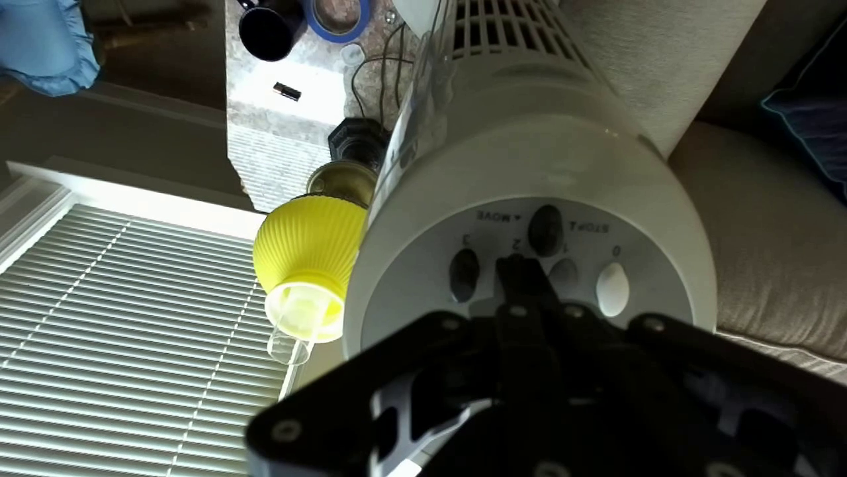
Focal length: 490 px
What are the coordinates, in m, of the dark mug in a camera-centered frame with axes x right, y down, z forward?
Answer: -0.242, -0.335, 0.756
